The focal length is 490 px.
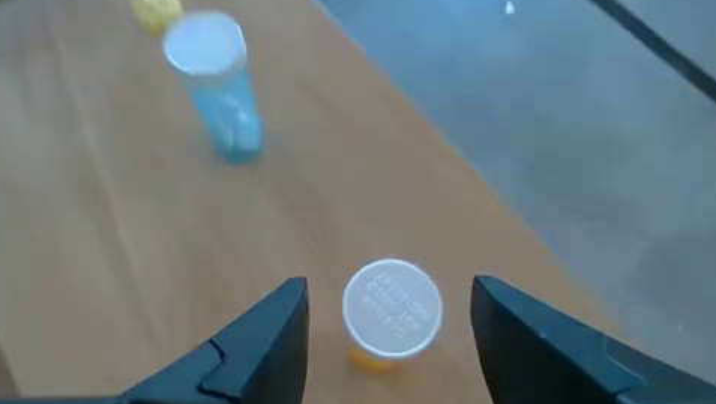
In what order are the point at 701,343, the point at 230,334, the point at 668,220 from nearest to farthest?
the point at 230,334 < the point at 701,343 < the point at 668,220

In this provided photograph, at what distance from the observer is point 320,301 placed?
188 mm

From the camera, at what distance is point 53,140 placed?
0.215m

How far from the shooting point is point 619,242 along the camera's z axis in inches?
48.82

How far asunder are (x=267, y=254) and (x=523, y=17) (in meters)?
1.592

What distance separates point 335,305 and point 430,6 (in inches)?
60.69

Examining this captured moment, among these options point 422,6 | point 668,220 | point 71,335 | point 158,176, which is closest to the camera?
point 71,335

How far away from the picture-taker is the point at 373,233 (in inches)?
7.90

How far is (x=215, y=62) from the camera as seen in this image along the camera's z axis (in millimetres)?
159

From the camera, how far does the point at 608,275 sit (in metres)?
1.200

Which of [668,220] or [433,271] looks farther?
[668,220]

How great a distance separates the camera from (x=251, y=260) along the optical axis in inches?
7.66

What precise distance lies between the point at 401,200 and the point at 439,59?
4.437ft

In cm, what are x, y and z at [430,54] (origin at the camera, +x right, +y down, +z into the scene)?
(21.6, -44.1, 147.5)

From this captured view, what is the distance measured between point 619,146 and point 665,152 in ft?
0.427

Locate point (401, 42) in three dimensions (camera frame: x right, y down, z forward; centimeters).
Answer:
(13.2, -48.3, 149.1)

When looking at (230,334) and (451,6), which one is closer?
(230,334)

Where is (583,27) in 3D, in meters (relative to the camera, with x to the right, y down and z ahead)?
(0.710, -0.549, 1.549)

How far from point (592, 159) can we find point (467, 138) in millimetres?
346

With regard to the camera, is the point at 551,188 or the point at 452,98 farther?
the point at 452,98

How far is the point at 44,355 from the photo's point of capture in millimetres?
177

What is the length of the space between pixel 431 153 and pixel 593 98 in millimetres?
1411

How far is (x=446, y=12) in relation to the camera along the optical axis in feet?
5.100
